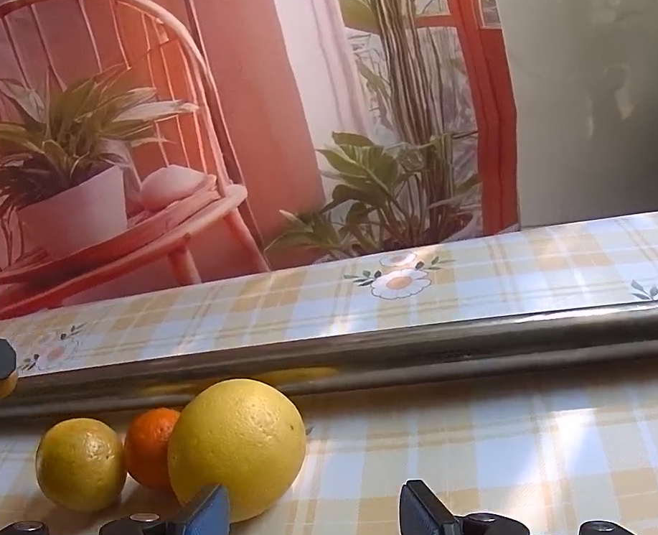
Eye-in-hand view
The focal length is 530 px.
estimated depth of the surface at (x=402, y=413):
0.243 meters
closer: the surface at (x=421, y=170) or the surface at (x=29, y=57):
the surface at (x=29, y=57)
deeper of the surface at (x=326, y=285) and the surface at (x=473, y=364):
the surface at (x=326, y=285)
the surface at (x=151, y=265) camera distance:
0.680 meters
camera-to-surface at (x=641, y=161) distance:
1.194 meters
